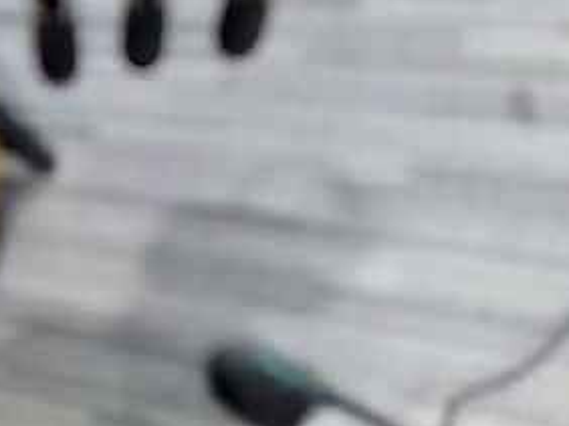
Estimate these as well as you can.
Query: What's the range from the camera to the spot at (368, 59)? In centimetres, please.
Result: 73.2 cm
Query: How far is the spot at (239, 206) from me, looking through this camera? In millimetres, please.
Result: 696 mm
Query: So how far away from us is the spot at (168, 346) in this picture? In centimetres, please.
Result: 66.2 cm
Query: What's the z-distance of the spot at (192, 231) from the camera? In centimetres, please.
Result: 69.1 cm
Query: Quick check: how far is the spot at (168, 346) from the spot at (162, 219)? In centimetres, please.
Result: 13.6 cm
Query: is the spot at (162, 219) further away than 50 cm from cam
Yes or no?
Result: yes
